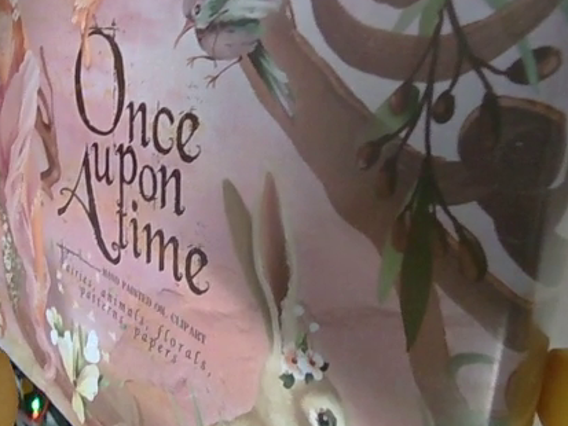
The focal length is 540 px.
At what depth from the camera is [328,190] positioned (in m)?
0.090

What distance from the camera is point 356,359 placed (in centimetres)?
9.2

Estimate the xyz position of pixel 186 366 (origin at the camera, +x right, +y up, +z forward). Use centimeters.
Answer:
(-2.2, -3.5, 12.6)

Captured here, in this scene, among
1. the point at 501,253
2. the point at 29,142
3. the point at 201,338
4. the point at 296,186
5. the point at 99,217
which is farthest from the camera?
the point at 29,142

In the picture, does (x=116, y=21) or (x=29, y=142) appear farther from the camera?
(x=29, y=142)

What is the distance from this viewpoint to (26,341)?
190mm

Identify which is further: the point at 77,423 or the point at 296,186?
the point at 77,423

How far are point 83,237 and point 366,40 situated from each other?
0.104 m

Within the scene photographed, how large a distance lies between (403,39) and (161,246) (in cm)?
7.4

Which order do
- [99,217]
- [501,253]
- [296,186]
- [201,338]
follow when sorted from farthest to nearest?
[99,217] > [201,338] > [296,186] > [501,253]

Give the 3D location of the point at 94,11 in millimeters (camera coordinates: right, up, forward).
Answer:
(-47, 50, 130)

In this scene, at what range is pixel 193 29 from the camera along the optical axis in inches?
4.14

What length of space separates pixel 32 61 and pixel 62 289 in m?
0.069

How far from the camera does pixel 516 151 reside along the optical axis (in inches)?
2.72

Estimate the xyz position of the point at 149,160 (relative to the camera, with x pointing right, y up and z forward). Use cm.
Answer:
(-3.1, 1.2, 12.3)

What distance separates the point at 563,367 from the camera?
90mm

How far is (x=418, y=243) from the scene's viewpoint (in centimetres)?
8.0

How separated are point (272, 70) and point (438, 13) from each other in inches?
1.23

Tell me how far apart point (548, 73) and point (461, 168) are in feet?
0.053

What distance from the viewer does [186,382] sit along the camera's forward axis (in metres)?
0.126

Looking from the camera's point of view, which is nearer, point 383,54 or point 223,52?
point 383,54

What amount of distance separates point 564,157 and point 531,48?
1.4 cm

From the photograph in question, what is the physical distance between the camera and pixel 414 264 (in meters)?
0.082
